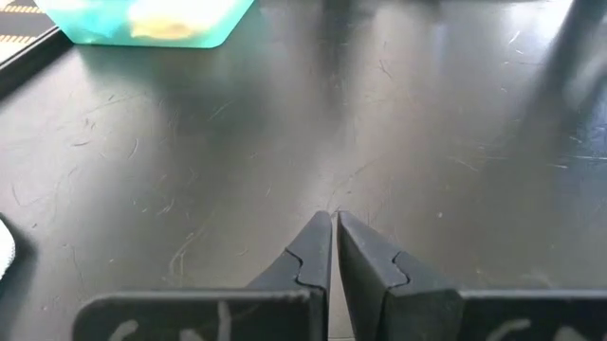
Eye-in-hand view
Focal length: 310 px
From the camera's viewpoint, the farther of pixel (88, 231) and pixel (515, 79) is pixel (515, 79).
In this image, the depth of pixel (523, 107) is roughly 27.9 cm.
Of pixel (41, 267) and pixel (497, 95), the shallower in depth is pixel (41, 267).
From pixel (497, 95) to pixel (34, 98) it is 51.0 cm.
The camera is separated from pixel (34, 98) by 36.0 cm.
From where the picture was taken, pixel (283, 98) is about 31.7 cm away.
